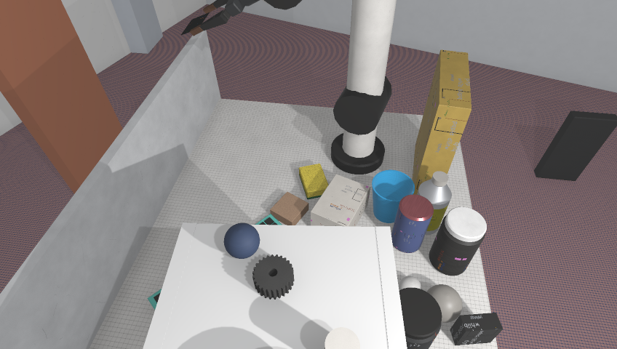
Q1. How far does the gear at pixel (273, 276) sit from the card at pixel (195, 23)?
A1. 74.1cm

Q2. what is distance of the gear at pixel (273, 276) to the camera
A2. 39.6cm

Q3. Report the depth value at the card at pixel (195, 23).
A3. 91.6cm

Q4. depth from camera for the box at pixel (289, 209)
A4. 85.2cm

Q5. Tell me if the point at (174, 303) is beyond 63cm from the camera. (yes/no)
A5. No

